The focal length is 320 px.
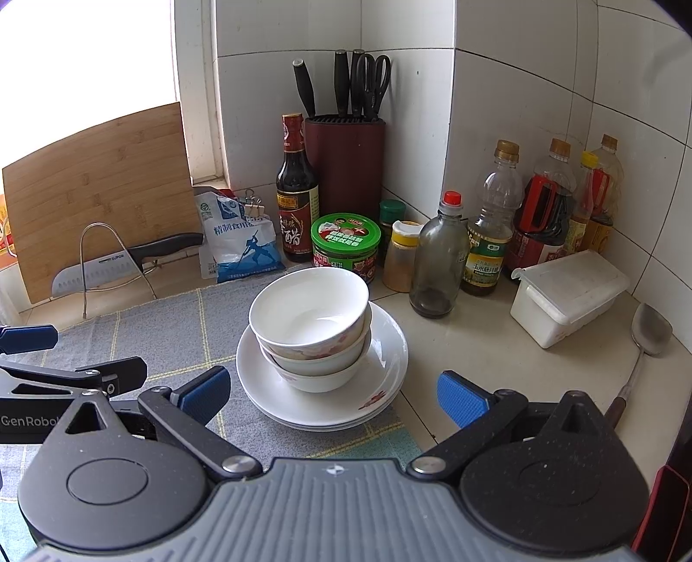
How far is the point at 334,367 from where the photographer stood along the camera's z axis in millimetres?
280

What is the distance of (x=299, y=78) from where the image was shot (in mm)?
400

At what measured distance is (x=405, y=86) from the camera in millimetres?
402

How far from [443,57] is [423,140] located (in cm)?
12.9

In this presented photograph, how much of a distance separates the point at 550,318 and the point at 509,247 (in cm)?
17.2

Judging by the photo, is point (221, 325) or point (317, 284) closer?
point (317, 284)

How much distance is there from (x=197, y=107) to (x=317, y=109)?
0.778 feet

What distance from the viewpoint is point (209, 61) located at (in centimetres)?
46.4

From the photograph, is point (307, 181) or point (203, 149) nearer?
point (307, 181)

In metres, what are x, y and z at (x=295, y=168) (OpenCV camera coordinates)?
(-0.059, -0.195, 0.465)

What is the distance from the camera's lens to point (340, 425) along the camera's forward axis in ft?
0.929

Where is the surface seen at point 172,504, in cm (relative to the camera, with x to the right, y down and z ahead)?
(-2.6, 3.3, 3.9)

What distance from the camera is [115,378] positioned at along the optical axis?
13.4cm

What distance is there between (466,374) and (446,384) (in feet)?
0.916

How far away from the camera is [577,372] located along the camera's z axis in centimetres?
35.0

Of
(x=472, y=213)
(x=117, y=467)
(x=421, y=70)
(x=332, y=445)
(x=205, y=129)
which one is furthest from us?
(x=205, y=129)

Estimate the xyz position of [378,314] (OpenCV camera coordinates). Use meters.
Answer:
(0.053, 0.021, 0.381)

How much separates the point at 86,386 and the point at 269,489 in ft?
0.390

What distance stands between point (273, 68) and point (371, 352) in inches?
18.93

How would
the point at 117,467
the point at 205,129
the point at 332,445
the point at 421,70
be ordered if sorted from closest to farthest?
1. the point at 117,467
2. the point at 332,445
3. the point at 421,70
4. the point at 205,129

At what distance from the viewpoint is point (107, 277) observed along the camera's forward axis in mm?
444

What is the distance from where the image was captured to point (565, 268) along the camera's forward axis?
0.413 meters

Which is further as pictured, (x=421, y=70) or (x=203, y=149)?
(x=203, y=149)
